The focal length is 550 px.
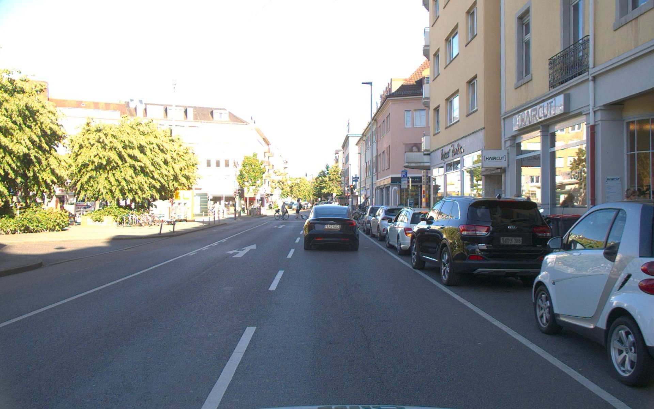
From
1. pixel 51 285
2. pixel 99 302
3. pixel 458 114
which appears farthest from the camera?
pixel 458 114

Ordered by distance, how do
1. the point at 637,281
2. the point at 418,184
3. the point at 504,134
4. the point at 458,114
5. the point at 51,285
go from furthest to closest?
the point at 418,184
the point at 458,114
the point at 504,134
the point at 51,285
the point at 637,281

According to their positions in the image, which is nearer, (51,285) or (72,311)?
(72,311)

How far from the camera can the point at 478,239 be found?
385 inches

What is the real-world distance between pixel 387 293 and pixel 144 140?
31.1 m

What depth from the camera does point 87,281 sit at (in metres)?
11.3

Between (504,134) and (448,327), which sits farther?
(504,134)

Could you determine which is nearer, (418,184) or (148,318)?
(148,318)

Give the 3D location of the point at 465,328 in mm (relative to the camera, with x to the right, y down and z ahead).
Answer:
(1660, 1506, 6859)

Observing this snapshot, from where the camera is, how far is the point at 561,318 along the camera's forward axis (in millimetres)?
6335

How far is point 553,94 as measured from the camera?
16118 millimetres

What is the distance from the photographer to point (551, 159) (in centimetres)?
1708

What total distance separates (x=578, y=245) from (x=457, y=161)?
2374 centimetres

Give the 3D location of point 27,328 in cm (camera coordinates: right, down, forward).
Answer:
(-384, 152, 691)

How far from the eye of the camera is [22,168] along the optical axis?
2557cm

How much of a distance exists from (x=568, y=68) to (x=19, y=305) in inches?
552

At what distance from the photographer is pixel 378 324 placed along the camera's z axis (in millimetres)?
7029

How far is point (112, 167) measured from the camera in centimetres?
3436

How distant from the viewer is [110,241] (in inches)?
978

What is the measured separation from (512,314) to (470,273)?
2373 millimetres

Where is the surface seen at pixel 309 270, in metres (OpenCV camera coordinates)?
(-0.53, 1.54, 12.79)

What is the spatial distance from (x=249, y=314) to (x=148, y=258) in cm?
967

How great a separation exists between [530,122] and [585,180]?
11.0ft
